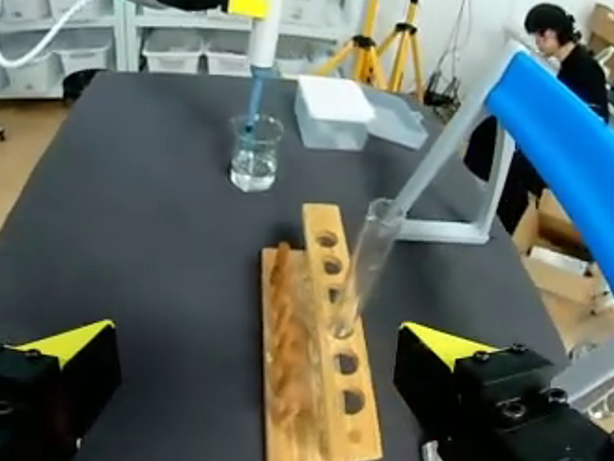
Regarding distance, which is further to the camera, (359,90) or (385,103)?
(385,103)

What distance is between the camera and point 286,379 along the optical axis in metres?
0.317

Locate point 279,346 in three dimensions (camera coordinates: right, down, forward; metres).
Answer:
(-0.021, 0.095, 0.314)

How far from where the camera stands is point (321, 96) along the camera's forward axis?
1.964ft

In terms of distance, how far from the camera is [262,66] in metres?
0.400

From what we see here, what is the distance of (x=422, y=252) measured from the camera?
0.486 m

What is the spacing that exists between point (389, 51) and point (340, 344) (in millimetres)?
2394

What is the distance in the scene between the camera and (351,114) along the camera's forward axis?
0.571 meters

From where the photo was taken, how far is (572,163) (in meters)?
0.247

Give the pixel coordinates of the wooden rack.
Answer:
[318, 359]

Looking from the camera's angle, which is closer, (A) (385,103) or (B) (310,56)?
(A) (385,103)

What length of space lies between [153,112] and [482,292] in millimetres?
569

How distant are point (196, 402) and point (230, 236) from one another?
0.664ft

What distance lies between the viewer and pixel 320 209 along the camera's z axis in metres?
0.381

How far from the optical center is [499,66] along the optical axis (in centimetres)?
33.3

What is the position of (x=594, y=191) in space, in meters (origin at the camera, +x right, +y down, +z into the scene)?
(0.206, -0.021, 0.224)

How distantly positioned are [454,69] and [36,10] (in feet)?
8.713

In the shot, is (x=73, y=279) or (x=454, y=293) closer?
(x=73, y=279)
